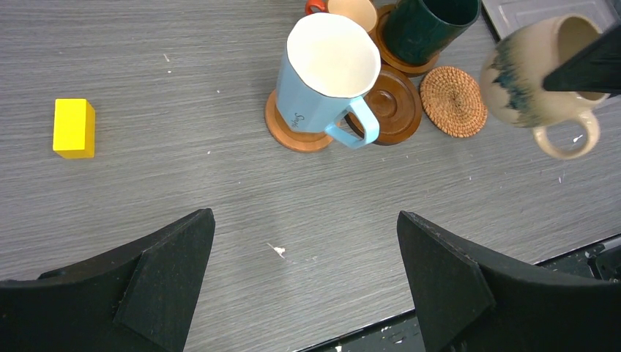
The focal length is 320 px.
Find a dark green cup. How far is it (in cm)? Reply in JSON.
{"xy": [425, 22], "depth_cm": 35.5}
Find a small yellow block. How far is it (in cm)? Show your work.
Position in the image: (74, 113)
Edges: (73, 99), (73, 158)
Apparent size = 158 - 99 = 59 px
Real size ≈ 5.4 cm
Distance from the camera = focal length × real size / apparent size = 320 × 5.4 / 59 = 29.3 cm
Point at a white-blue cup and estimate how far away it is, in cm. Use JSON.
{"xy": [330, 64], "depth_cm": 26.4}
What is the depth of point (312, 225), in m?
0.346
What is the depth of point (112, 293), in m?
0.073
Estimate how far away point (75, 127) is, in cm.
28.5
